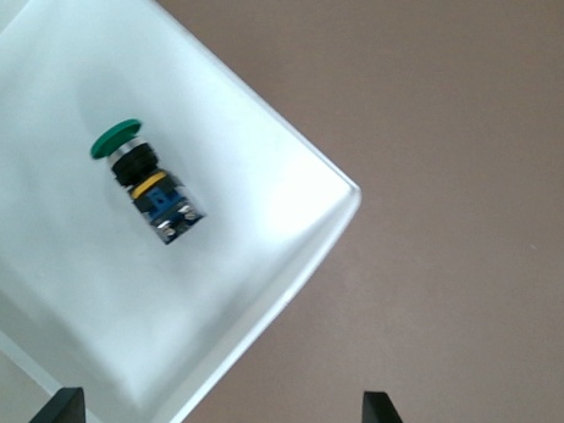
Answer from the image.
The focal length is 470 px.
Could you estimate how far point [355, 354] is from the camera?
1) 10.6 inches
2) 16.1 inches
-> 2
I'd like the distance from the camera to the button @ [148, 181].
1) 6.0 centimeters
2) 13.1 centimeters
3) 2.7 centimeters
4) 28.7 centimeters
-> 4
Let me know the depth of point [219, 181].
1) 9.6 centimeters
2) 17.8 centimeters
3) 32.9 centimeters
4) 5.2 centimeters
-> 3
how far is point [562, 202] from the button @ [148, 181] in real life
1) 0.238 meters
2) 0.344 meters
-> 2
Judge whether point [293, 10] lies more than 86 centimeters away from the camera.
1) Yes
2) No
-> 2
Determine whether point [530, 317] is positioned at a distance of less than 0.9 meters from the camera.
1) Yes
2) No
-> 1
